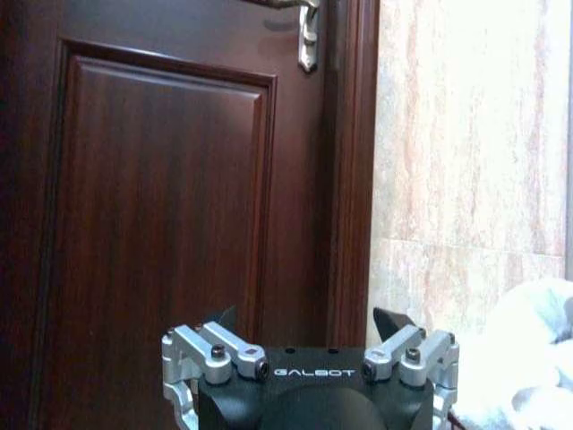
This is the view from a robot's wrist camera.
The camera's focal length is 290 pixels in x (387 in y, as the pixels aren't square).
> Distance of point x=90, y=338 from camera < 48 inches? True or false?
true
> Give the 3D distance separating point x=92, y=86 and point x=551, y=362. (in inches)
33.0 inches
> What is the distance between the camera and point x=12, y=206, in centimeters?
54.6 centimeters
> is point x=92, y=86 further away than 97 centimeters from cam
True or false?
false
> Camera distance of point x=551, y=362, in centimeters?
38.7 centimeters
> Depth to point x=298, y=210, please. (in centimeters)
65.5 centimeters
